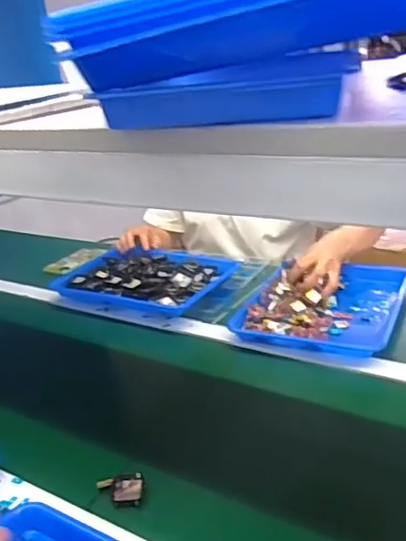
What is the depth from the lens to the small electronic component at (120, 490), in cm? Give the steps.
Edge pixels: (96, 489), (145, 489)
Physical span across the view ≈ 5.7 cm
Span in the image = 145 - 96 = 49 px
Focal length ≈ 580 px
Depth = focal length · physical span / span in the image = 580 · 5.7 / 49 = 67.5 cm
